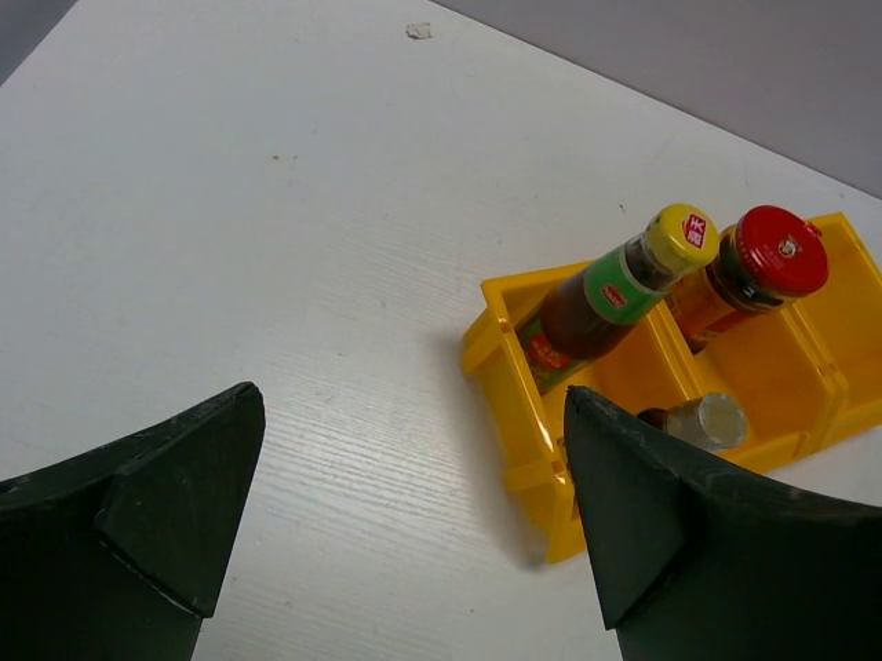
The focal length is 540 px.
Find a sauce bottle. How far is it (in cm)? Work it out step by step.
Location: (586, 316)
Edges: (593, 262), (636, 321)
Apparent size = sqrt((636 - 593)**2 + (321 - 262)**2) = 73 px
Physical size ~ 3.9 cm
Distance from the camera = focal length * physical size / apparent size = 540 * 3.9 / 73 = 28.8 cm
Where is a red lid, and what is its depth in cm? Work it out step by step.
Location: (782, 251)
Edges: (745, 214), (819, 288)
Apparent size = sqrt((819 - 745)**2 + (288 - 214)**2) = 105 px
Physical size ~ 6.5 cm
Distance from the camera = focal length * physical size / apparent size = 540 * 6.5 / 105 = 33.4 cm
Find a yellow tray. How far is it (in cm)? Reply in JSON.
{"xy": [801, 371], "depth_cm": 39.9}
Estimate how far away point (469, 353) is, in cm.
38.7
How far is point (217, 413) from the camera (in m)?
0.12
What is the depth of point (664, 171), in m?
0.55
